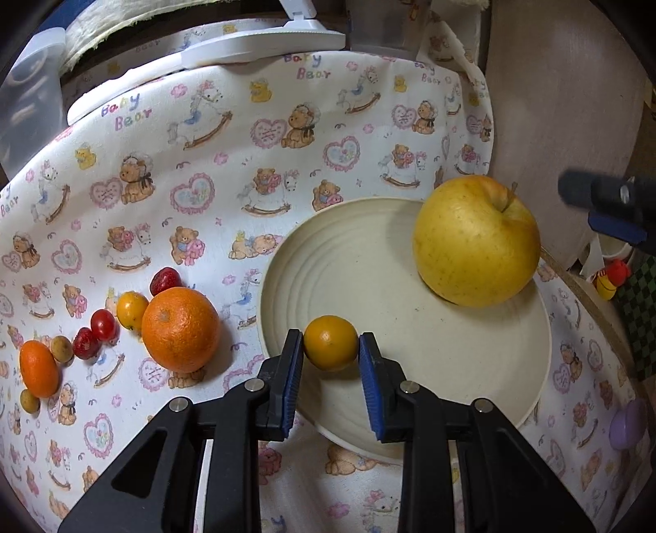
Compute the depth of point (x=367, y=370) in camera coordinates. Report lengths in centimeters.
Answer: Approximately 9.2 cm
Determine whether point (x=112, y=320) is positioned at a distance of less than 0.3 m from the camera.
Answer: Yes
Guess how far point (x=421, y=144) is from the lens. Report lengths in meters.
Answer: Approximately 0.217 m
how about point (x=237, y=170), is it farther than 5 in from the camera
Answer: Yes
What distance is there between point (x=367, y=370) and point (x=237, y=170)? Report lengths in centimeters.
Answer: Approximately 16.6 cm
